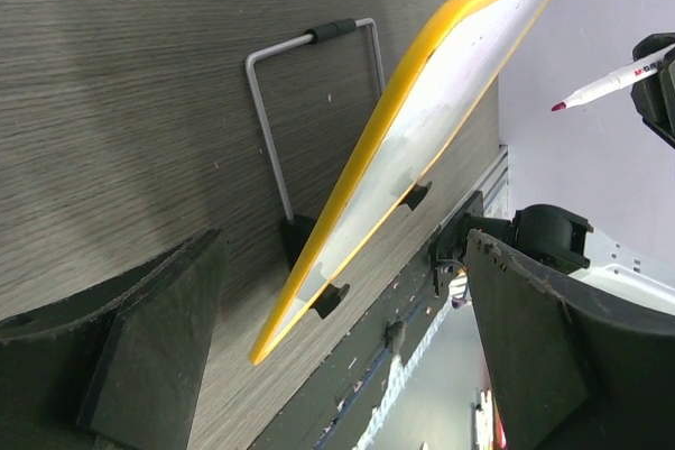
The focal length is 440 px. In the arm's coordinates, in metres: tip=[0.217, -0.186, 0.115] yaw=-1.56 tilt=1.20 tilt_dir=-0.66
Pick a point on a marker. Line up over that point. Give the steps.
Marker: pixel (644, 67)
Spot straight below the gripper: (322, 234)
Error right in the image ≈ 0.148 m
Error up in the image ≈ 0.073 m
Image right, in the arm's axes = (cos(yaw), sin(yaw)) = (cos(-1.56), sin(-1.56)) = (0.011, -1.000)
Image up, in the arm's axes = (-sin(yaw), cos(yaw)) = (1.000, 0.011)
Move = error right · image right + error up · image up = 0.148 · (0.011, -1.000) + 0.073 · (1.000, 0.011) = (0.075, -0.147) m
Target = tip + move = (0.217, -0.186) + (0.075, -0.147) = (0.292, -0.333) m
Length of the move = √(0.075² + (-0.147)²) = 0.165 m
Lined up to begin with (within 0.02 m)? 0.165 ≥ 0.02, so no
